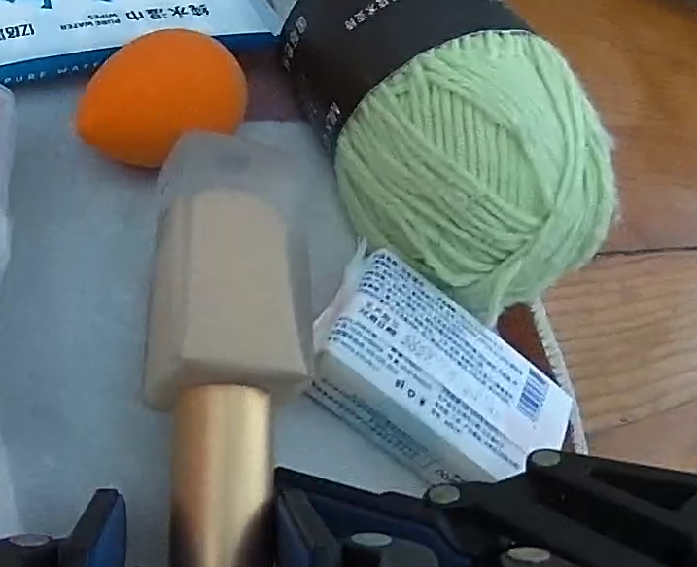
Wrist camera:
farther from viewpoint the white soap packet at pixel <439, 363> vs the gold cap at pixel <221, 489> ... white soap packet
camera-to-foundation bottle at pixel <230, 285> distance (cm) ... 16.7
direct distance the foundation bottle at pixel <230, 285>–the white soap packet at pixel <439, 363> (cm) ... 6.3
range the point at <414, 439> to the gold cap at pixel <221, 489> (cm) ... 6.4
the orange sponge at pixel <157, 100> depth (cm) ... 17.9
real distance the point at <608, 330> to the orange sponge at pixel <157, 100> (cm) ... 19.5
